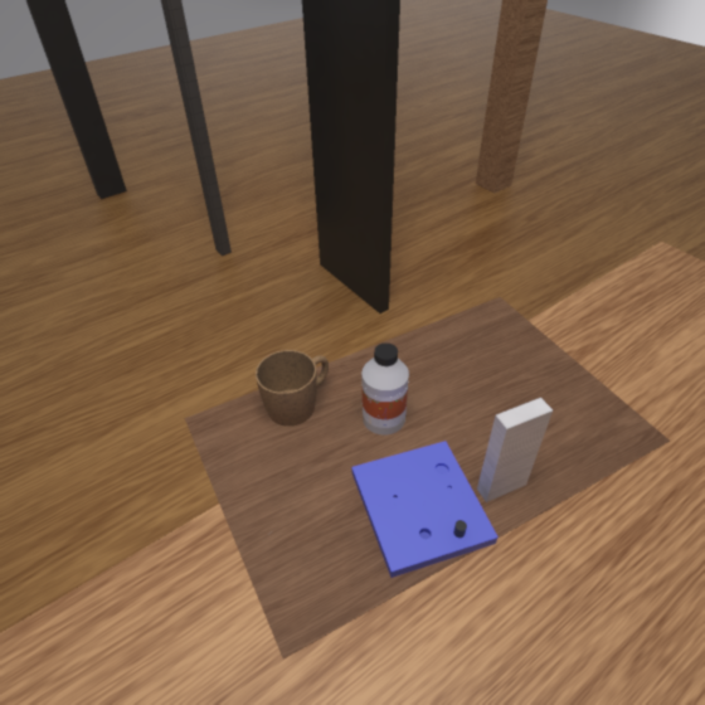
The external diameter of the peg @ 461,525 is 0.5 inches.
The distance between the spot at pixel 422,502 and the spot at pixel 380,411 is 5.1 inches.
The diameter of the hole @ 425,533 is 0.6 inches.
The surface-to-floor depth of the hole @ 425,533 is 0.4 inches.
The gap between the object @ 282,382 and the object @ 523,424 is 9.5 inches.
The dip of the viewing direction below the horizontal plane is 44°.
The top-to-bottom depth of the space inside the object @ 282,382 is 2.9 inches.
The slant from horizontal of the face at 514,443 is 90°.
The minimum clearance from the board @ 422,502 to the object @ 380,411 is 1.8 inches.
